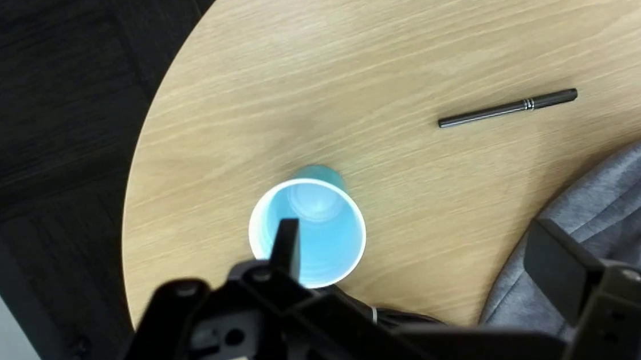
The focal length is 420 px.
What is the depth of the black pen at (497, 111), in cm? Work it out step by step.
True span ≈ 13.6 cm
Endpoints: (438, 125), (577, 93)
Span in the image = √((577 − 438)² + (125 − 93)²) = 143 px
Depth = focal length × true span / span in the image = 420 × 13.6 / 143 = 39.9 cm
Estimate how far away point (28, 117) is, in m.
1.22
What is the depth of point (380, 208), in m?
0.46
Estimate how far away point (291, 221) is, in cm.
14.9
